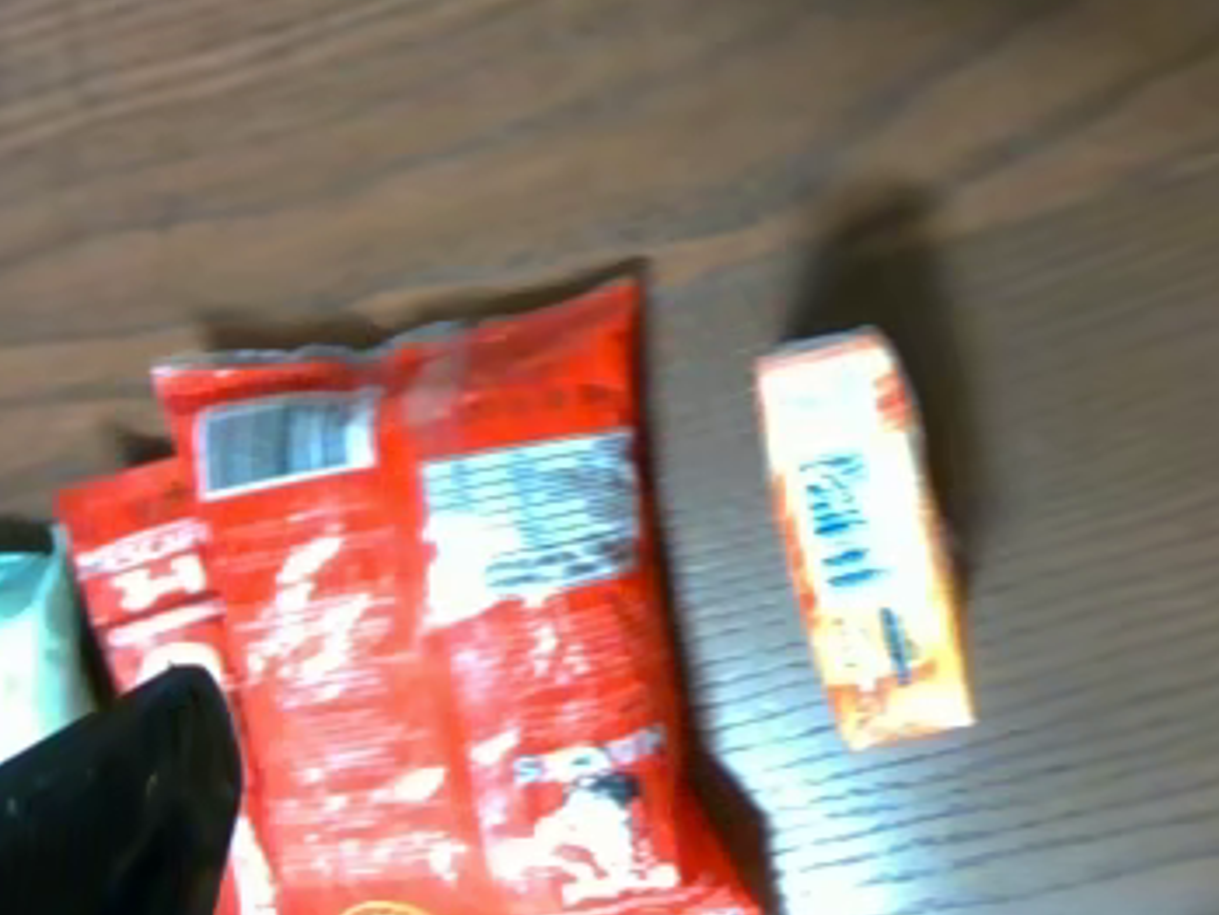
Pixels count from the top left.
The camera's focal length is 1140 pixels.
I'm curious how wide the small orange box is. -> Close to 0.028 m.
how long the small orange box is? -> Maybe 0.075 m.
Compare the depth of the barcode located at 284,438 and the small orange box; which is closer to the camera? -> The small orange box is in front.
